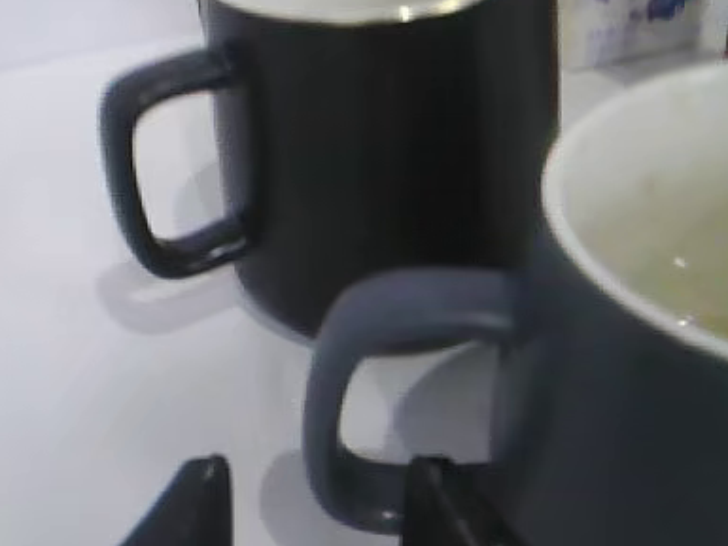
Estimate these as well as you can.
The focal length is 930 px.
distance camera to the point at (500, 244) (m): 0.224
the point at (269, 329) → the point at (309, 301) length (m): 0.018
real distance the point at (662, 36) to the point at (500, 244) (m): 0.170
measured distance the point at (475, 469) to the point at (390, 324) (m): 0.045
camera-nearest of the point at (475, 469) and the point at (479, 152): point at (475, 469)
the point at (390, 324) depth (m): 0.148
